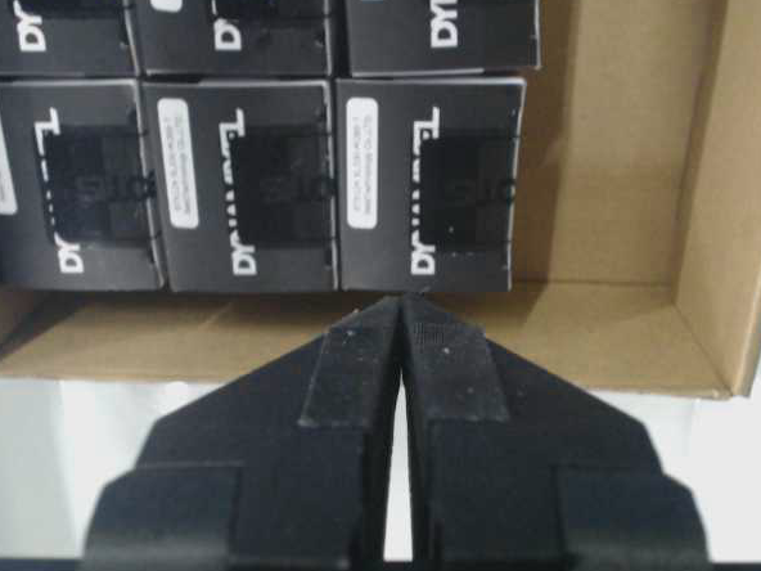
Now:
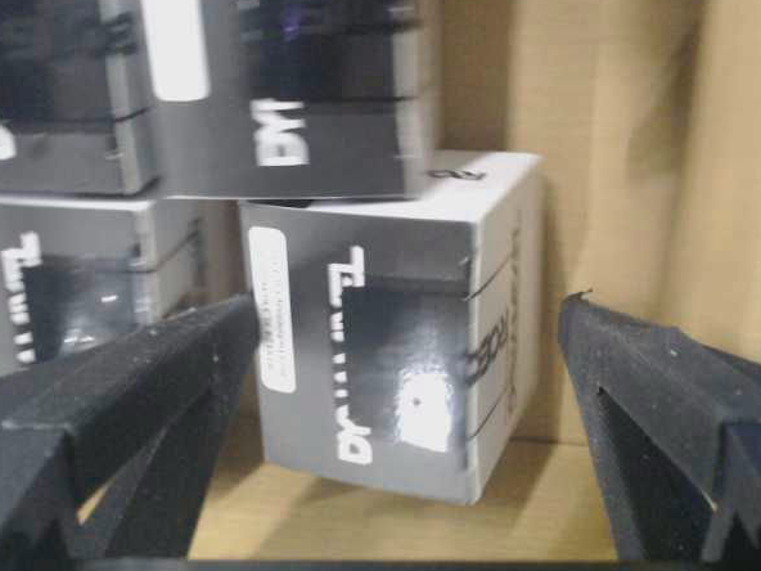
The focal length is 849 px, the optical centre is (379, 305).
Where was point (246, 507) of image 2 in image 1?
hidden
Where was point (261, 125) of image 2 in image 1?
[434, 15]
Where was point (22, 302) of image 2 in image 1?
[229, 167]
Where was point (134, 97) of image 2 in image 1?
[330, 0]
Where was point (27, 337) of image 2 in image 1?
[232, 195]
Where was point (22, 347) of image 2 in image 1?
[229, 203]
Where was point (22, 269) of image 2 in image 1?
[229, 140]
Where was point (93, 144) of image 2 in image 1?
[305, 36]
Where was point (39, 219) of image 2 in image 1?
[253, 96]
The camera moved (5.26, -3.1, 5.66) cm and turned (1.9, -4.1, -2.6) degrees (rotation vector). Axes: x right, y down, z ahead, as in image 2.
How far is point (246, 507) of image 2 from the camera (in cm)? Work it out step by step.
Same point in image 1: hidden, so can't triangulate
Estimated depth ≈ 21.0 cm
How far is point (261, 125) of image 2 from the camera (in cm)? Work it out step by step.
Same point in image 1: (434, 15)
Lens distortion: small
With the camera's turn undone = (434, 15) rotated by (-1.9, 4.1, 2.6) degrees = (507, 48)
Disparity in x = 507 - 261 = 246 px
Pixels from centre = 507 - 379 = 128 px
Depth = (focal length · move right - pixels from centre · move ahead) / disparity = (849 · 5.26 - 128 · 5.66) / 246 = (4465.74 - 724.48) / 246 = 3741.26 / 246 = 15.2 cm
